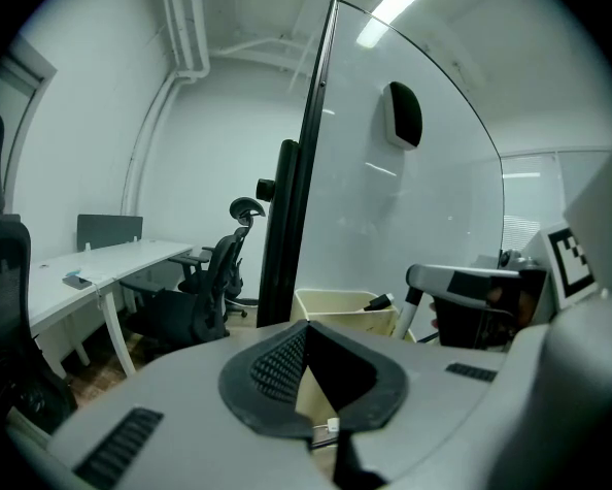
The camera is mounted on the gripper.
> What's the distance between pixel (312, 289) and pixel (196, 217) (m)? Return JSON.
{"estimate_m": 1.784}
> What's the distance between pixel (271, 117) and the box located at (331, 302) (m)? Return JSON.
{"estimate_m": 2.146}
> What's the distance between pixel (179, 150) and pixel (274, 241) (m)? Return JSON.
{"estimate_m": 2.054}
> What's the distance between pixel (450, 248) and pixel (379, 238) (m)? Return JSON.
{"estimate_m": 0.235}
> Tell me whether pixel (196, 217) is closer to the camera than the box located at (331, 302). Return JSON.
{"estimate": false}
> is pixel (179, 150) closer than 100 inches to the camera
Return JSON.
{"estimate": true}
